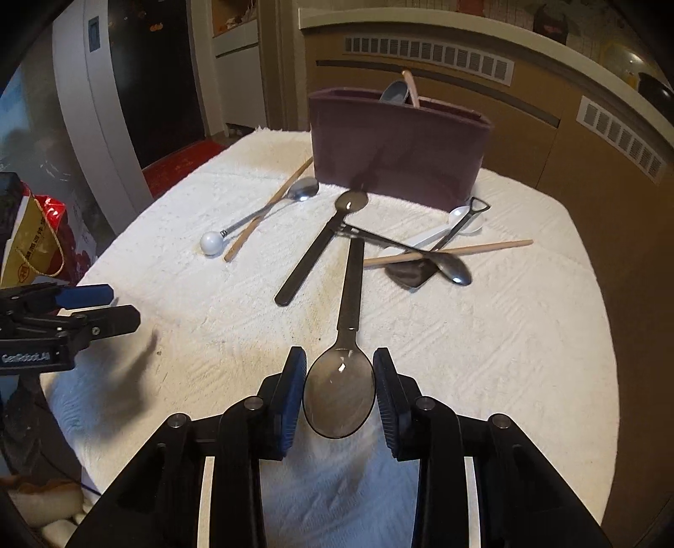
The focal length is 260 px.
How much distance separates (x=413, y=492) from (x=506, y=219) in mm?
293

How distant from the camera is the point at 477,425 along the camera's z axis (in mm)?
66

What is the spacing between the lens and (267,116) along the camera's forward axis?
978mm

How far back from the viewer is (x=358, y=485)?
0.111 m

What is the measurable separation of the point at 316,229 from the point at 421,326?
5.10 inches

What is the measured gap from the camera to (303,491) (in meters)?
0.108

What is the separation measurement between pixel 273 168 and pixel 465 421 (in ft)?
1.150

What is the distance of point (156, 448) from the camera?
0.049 metres

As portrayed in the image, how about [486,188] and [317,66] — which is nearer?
[486,188]

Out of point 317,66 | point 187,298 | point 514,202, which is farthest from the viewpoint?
point 317,66

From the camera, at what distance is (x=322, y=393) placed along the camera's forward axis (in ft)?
0.396

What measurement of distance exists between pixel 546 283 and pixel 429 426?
22.8cm

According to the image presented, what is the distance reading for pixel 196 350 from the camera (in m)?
0.160

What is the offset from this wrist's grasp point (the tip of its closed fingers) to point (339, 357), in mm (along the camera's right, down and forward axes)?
(0, 0, 1)

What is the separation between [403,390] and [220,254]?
0.657 feet

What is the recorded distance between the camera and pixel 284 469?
11.6cm

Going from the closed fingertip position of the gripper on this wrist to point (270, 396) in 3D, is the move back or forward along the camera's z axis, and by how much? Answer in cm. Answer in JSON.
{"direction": "back", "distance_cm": 4.9}

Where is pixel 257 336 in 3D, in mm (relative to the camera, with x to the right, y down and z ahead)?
(-55, 35, 169)

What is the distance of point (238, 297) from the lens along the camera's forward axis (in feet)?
0.624

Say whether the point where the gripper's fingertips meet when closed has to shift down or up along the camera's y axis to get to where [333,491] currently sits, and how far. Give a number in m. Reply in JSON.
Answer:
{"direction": "down", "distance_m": 0.075}

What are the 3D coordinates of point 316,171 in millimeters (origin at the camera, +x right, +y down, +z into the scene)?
(-26, -136, 287)

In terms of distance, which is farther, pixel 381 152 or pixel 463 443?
pixel 381 152

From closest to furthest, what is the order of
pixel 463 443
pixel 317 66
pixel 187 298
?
pixel 463 443, pixel 187 298, pixel 317 66

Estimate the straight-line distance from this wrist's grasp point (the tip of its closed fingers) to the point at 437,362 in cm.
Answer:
7.2

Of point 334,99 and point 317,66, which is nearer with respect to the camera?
point 334,99

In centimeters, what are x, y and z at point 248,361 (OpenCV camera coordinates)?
(-5.8, 4.9, 15.8)

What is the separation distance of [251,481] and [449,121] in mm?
266
